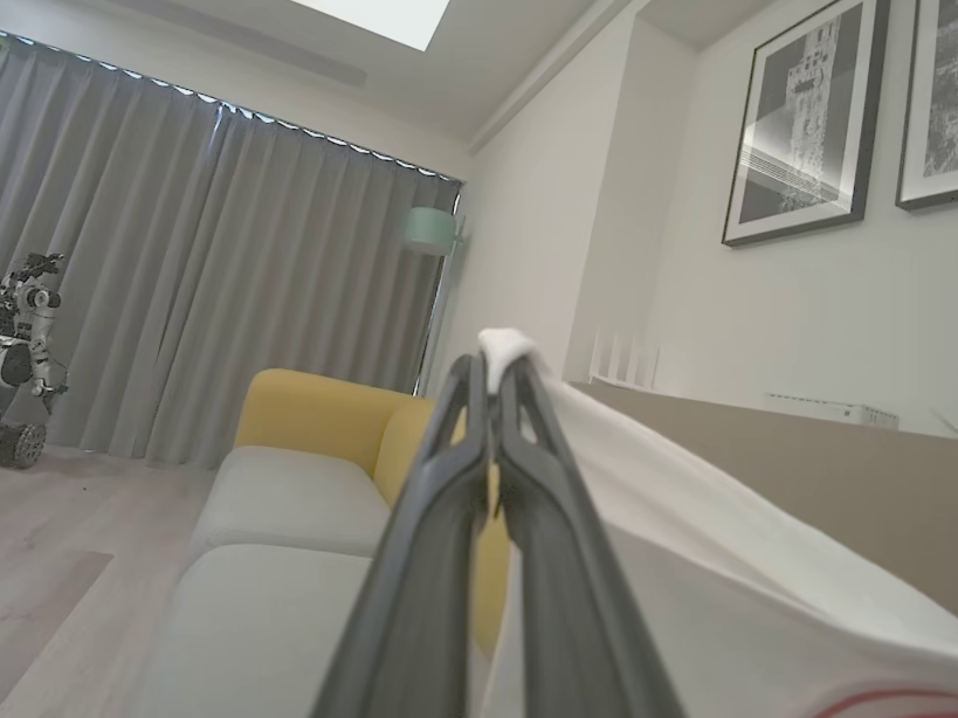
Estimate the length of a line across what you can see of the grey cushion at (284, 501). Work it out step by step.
True span ≈ 54.1 cm
Opposite edges: (206, 504), (382, 499)
Span in the image = sqrt((382 - 206)^2 + (504 - 499)^2) = 176 px
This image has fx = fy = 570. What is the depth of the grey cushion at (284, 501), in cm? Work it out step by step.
Depth = focal length * true span / span in the image = 570 * 54.1 / 176 = 175.2 cm
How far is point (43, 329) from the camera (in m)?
2.612
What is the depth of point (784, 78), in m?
1.544
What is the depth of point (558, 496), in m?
0.075
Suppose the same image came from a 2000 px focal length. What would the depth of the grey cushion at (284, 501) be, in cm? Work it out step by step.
Depth = focal length * true span / span in the image = 2000 * 54.1 / 176 = 614.8 cm
